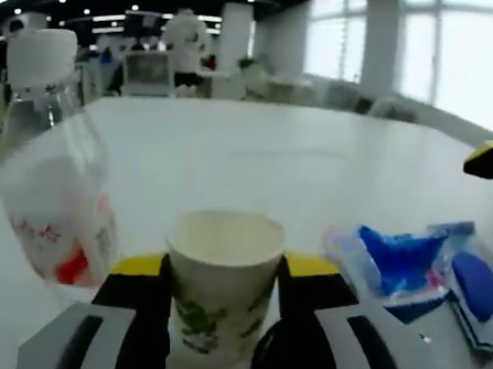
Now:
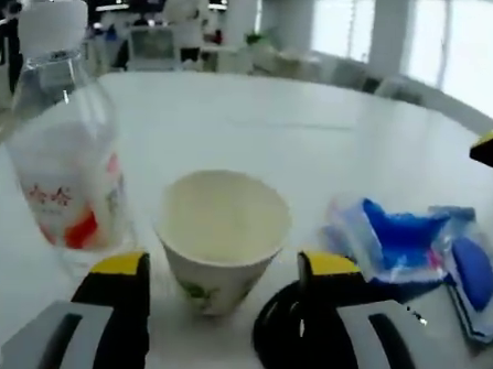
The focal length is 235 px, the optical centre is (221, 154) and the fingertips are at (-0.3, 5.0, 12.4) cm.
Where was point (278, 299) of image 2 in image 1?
[274, 330]
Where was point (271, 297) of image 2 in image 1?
[268, 329]
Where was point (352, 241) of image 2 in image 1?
[349, 270]
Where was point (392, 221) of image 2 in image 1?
[390, 246]
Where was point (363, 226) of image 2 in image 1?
[360, 253]
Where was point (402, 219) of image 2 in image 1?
[400, 242]
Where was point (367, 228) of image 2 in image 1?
[364, 256]
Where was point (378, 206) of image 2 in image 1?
[376, 232]
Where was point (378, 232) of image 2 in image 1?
[376, 259]
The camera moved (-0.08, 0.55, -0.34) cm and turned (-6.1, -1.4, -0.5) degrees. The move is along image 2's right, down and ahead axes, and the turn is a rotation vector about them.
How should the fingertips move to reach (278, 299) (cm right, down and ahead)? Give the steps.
In image 1: (274, 330)
Lens distortion: too large to triangulate
Estimated depth ≈ 13.5 cm
Right of the camera ≈ 3.9 cm
Down from the camera ≈ 9.9 cm
Offset = (right, down, depth) - fingertips = (3.9, 9.9, 13.5) - (-0.3, 5.0, 12.4) = (4.2, 4.9, 1.1) cm
Is that point where the fingertips would close? no
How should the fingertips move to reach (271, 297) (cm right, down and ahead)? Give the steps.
In image 1: (268, 329)
Lens distortion: too large to triangulate
Estimated depth ≈ 13.9 cm
Right of the camera ≈ 3.5 cm
Down from the camera ≈ 10.0 cm
Offset = (right, down, depth) - fingertips = (3.5, 10.0, 13.9) - (-0.3, 5.0, 12.4) = (3.8, 5.0, 1.5) cm
Is that point where the fingertips would close? no
